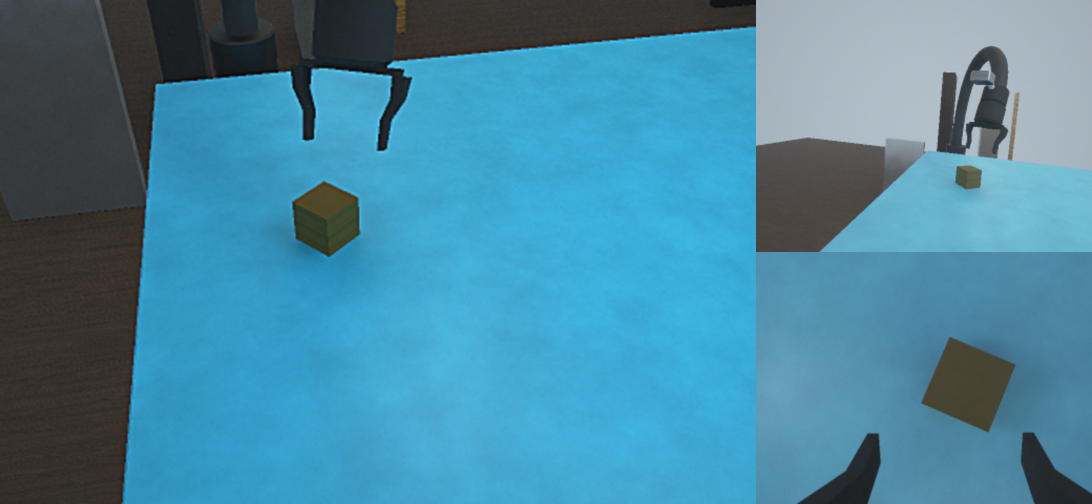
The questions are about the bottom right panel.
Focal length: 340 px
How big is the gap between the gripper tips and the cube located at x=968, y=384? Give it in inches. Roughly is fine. Something like 2 inches.
